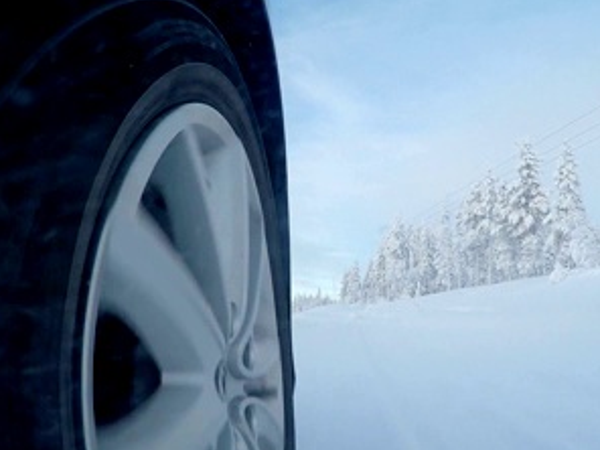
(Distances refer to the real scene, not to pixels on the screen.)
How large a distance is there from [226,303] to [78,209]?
510 millimetres

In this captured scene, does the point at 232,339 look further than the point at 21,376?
Yes

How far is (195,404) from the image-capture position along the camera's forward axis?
1.05 metres

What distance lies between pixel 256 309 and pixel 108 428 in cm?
52

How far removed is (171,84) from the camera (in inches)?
38.0

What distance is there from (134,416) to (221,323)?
0.29 metres

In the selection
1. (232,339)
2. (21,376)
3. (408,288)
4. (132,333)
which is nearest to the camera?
(21,376)

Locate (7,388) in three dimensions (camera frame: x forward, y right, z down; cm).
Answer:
(62, -30, 17)

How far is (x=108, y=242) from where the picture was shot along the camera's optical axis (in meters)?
0.78

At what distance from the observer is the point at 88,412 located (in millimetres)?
695

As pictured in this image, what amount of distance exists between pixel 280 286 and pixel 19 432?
94cm

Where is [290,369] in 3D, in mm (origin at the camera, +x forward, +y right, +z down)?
(1538, -21, 399)

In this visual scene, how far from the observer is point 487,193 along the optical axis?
136 feet

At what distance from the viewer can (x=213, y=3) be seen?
129 cm

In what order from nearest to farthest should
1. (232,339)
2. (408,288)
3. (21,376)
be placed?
(21,376) → (232,339) → (408,288)

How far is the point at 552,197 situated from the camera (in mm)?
36535

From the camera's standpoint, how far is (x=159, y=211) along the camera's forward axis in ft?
3.53

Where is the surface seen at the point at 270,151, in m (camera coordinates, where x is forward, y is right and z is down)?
(1.60, -0.07, -0.20)

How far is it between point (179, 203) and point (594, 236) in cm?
4164

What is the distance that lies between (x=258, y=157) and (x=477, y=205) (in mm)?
43422

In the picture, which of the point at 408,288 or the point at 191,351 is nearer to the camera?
the point at 191,351

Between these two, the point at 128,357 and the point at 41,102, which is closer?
the point at 41,102

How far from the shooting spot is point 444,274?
2143 inches
